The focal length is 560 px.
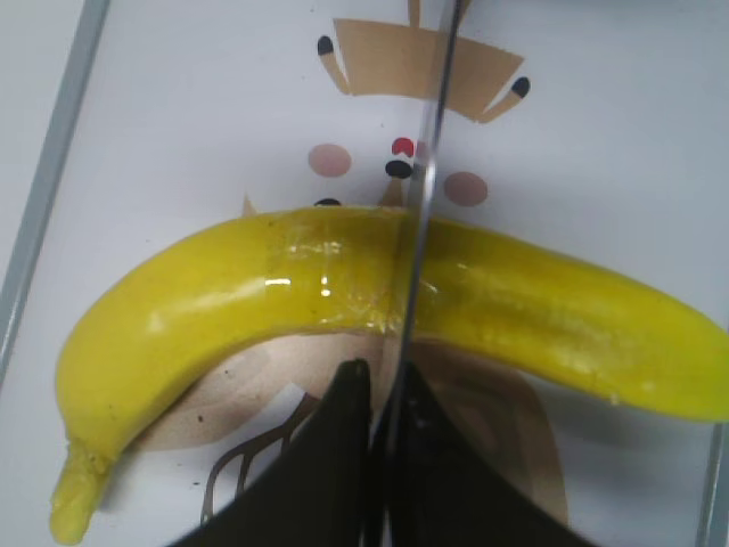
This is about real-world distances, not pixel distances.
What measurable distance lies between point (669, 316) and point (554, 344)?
0.028 m

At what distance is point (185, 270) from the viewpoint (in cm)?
12.6

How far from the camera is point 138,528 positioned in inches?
6.08

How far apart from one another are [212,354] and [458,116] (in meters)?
0.095

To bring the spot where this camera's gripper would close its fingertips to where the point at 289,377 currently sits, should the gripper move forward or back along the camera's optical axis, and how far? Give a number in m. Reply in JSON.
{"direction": "forward", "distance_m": 0.037}

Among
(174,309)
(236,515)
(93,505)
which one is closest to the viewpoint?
(236,515)

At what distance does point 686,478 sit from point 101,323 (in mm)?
158

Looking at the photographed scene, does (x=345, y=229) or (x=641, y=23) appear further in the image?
(x=641, y=23)

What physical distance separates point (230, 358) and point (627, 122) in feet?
0.435

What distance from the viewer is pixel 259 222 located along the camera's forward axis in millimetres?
129

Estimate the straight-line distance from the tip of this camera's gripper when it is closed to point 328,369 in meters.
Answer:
0.040

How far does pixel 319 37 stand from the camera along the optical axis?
16.5cm

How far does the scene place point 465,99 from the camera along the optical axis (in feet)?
0.538

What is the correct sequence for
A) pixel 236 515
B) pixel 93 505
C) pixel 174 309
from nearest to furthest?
pixel 236 515, pixel 174 309, pixel 93 505

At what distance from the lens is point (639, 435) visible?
0.516 ft

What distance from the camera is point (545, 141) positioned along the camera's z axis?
0.163 meters

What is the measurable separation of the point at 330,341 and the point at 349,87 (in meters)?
0.074

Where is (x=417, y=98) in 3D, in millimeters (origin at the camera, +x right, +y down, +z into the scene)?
(14, -45, 164)

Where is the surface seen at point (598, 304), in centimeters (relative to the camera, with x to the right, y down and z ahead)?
(5.3, 1.2, 13.0)

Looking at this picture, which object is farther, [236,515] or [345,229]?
[345,229]

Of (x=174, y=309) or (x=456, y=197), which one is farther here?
(x=456, y=197)

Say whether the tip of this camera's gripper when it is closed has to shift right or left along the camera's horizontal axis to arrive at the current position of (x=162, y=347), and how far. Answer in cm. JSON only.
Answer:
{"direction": "left", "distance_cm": 4.9}

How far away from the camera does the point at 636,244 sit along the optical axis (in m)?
0.161

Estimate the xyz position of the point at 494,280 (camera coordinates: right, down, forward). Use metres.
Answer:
(0.029, 0.006, 0.128)

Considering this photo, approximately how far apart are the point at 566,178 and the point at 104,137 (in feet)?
0.440

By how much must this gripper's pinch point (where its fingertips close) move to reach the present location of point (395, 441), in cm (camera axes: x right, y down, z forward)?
(0.2, -0.3, -3.3)

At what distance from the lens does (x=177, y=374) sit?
0.130m
